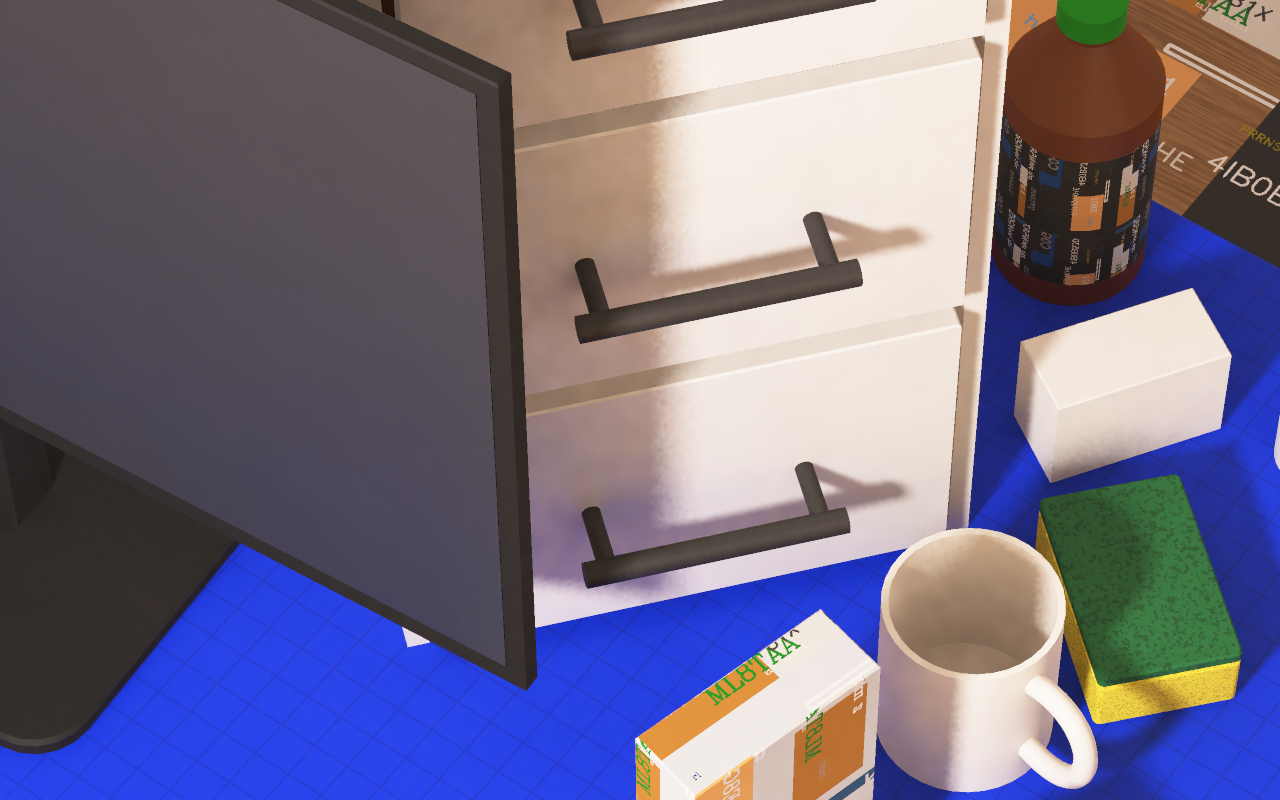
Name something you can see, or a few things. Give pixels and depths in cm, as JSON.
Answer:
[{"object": "box", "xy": [1121, 384], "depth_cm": 202.8}, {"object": "sponge", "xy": [1139, 599], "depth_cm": 198.5}]

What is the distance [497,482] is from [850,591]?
0.300 m

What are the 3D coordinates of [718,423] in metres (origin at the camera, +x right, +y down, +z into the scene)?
(0.032, 0.009, 1.925)

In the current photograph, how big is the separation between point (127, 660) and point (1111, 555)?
415 mm

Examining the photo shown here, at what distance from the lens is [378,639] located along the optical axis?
201.8 centimetres

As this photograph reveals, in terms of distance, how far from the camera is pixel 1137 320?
6.722ft

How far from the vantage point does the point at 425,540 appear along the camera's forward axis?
6.012 ft

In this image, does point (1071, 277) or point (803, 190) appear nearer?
point (803, 190)

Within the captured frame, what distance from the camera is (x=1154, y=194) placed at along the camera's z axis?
3.101 metres

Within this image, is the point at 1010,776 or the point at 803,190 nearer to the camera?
the point at 803,190

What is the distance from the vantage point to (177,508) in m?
1.928

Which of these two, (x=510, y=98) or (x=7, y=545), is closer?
(x=510, y=98)

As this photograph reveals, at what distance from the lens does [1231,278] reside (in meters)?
2.131

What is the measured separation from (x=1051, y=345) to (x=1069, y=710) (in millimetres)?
198

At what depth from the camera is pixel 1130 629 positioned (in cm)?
197.6

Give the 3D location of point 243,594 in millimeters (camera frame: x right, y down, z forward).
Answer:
(-169, 83, 2032)

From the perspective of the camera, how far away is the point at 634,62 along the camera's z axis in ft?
5.692

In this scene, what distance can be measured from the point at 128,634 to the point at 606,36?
1.496 ft
